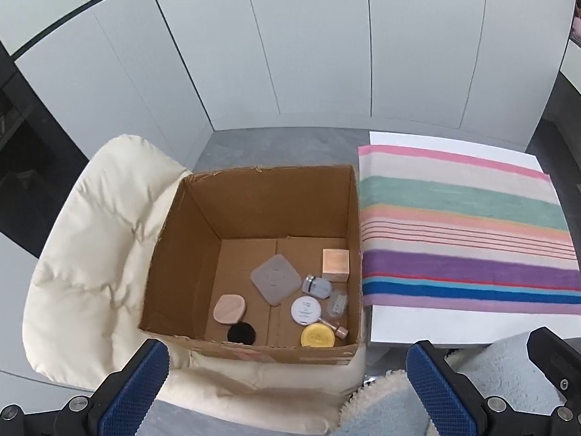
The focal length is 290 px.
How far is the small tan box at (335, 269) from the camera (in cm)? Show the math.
True size ~ 6.2 cm
Edge pixels: (335, 249), (335, 281)
Apparent size = 281 - 249 = 32 px
Depth = focal length * true size / apparent size = 290 * 6.2 / 32 = 56.2 cm
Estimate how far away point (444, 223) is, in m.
0.540
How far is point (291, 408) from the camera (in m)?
0.376
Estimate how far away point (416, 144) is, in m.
0.650
